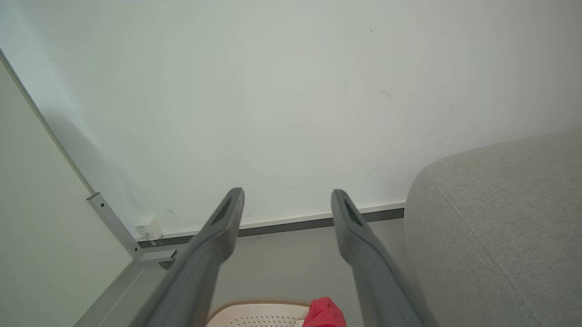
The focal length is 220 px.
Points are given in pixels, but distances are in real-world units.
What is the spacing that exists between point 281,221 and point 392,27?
0.684 metres

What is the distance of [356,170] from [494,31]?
1.554 ft

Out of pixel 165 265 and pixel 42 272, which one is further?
pixel 165 265

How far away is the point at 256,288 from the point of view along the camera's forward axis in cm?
70.5

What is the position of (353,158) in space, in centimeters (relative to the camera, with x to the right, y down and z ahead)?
(19.8, -7.2, 70.1)

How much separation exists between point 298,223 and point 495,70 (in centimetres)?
72.7

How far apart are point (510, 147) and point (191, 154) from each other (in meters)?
0.842

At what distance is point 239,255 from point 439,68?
2.833 ft

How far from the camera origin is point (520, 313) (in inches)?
7.74

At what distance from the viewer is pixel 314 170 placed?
74.3cm

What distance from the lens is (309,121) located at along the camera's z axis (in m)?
0.665

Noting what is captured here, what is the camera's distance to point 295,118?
2.191ft

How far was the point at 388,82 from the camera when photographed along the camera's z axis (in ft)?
1.903

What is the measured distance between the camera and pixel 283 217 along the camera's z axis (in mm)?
863

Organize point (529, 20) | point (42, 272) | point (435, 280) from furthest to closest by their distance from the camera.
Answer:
point (42, 272) → point (529, 20) → point (435, 280)

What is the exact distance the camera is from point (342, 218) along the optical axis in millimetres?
91

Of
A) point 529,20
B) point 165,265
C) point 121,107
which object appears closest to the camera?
point 529,20

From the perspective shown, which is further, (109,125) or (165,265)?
(165,265)

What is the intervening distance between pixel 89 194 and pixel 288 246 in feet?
2.402

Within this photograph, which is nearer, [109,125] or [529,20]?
[529,20]

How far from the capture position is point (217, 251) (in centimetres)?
8.0

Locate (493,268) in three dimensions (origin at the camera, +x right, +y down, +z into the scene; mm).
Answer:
(229, 98, 240)

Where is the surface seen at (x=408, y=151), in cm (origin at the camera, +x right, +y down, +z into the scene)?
(35.6, -8.9, 66.2)
